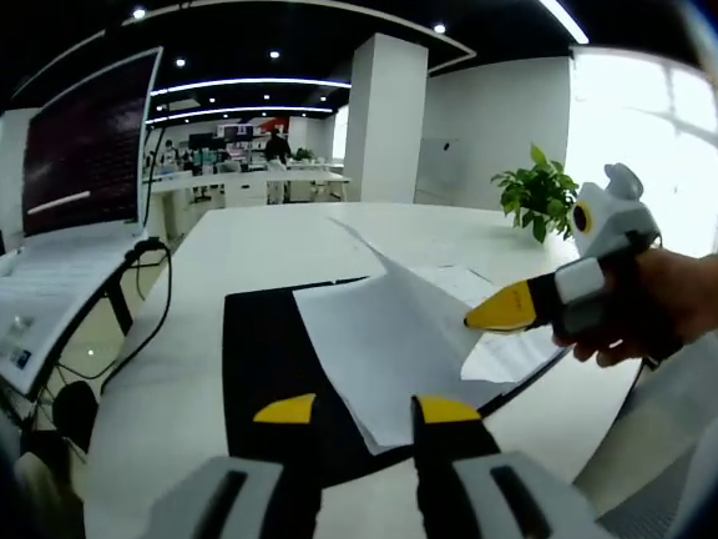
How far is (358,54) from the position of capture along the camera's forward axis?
2.555 meters

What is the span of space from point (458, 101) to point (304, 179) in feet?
8.180

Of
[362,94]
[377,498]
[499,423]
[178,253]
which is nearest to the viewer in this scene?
[377,498]

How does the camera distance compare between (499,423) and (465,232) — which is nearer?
(499,423)

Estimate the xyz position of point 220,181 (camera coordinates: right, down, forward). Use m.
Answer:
(-1.273, -0.809, 2.066)

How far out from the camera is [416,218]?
0.977 meters

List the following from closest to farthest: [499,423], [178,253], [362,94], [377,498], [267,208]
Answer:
1. [377,498]
2. [499,423]
3. [178,253]
4. [267,208]
5. [362,94]

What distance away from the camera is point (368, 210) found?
3.389 ft

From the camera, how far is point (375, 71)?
233.5 cm

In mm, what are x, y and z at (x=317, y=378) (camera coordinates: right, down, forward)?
(-44, 114, 256)

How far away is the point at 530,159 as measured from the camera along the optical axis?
2.176 m

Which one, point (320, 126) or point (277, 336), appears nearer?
point (277, 336)

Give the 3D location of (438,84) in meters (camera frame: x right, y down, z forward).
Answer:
(1.215, -2.928, 3.239)

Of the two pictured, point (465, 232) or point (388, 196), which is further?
point (388, 196)

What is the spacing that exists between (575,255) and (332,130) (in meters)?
6.545

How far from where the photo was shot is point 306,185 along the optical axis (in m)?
4.751

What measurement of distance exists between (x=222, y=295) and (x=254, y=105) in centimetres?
695.0

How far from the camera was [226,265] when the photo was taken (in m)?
0.491

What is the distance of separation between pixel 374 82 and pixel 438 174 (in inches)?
62.83

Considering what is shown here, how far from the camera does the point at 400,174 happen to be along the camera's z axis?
3005 millimetres

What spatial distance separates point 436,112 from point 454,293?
3.924 metres

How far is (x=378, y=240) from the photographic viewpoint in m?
0.687

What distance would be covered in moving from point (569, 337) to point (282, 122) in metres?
7.294
